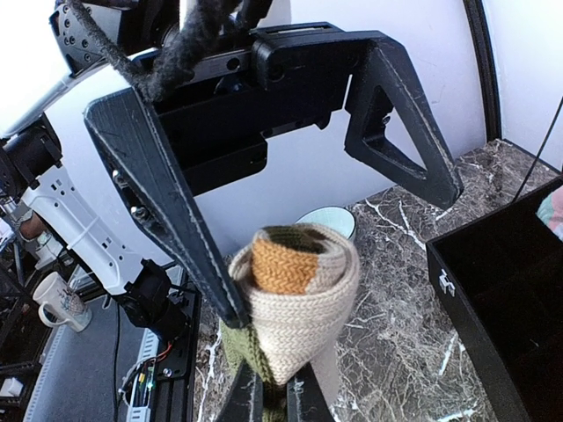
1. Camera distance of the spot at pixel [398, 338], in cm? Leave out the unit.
32.6
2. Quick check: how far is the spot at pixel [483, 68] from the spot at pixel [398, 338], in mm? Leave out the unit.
560
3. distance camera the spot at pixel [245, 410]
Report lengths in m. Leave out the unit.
0.062
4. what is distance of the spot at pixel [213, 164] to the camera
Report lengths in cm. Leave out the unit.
13.5
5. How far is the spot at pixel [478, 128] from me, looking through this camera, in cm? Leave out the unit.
56.6
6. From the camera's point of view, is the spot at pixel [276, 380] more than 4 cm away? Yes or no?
yes
